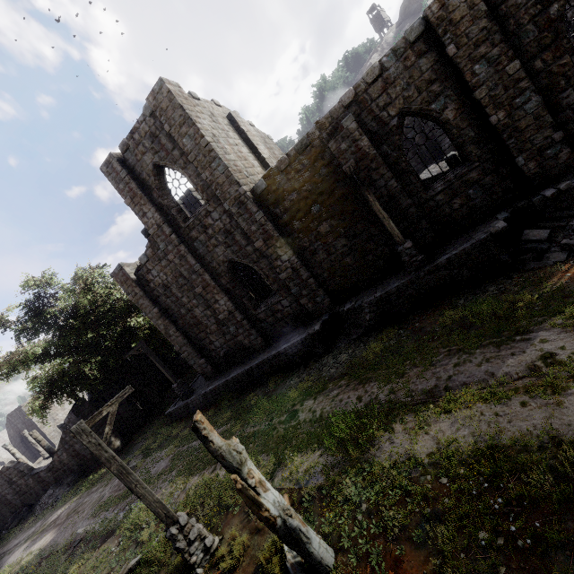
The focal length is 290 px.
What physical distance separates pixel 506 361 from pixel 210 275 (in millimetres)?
13091

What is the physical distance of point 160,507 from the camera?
288 inches

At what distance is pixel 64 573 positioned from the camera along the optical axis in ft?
36.9

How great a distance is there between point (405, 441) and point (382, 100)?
11.2 m

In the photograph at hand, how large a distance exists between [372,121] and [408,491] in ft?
38.3

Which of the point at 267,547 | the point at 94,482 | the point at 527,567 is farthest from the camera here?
the point at 94,482

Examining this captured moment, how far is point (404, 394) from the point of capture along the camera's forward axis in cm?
783

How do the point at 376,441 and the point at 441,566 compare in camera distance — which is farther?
the point at 376,441

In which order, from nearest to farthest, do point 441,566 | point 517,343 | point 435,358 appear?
point 441,566 → point 517,343 → point 435,358

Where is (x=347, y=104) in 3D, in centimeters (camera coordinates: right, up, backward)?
(230, 695, -1092)

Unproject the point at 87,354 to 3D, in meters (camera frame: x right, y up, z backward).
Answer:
(-13.43, -4.56, -19.31)

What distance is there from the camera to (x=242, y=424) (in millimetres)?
12383

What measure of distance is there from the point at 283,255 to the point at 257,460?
27.9 feet

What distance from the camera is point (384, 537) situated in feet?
17.3

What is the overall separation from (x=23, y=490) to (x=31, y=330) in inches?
576

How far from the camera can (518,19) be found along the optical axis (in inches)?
347

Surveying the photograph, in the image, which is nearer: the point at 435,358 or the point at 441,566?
the point at 441,566

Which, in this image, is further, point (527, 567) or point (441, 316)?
point (441, 316)

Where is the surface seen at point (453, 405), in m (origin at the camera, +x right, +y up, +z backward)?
(3.77, -2.69, -6.50)

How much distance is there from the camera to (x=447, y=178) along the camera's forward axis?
11055mm

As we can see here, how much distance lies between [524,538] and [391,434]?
2.86m

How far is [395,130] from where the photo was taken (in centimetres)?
1085

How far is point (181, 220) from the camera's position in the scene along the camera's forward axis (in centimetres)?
1519
